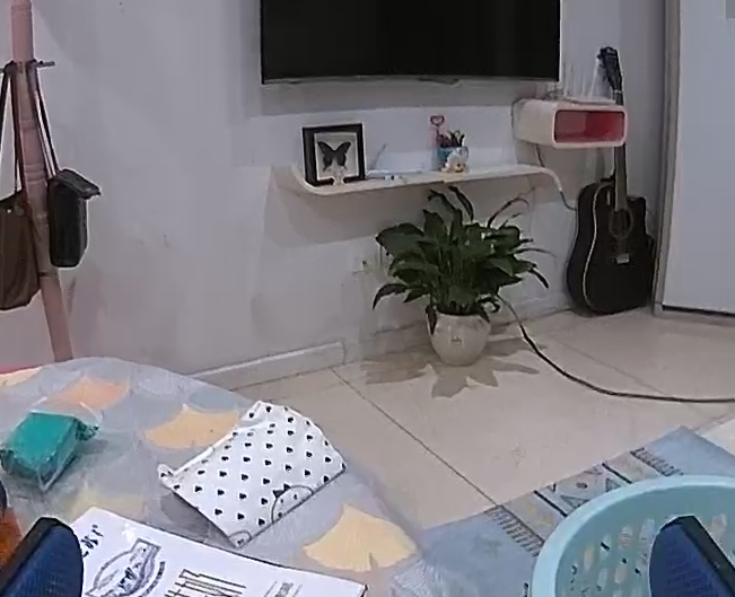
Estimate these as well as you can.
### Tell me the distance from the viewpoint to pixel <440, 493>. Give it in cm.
Roughly 155 centimetres

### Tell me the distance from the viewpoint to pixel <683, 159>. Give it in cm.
Roughly 236 centimetres

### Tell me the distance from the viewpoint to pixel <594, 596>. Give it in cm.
Roughly 46 centimetres

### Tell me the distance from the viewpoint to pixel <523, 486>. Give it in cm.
Roughly 157 centimetres

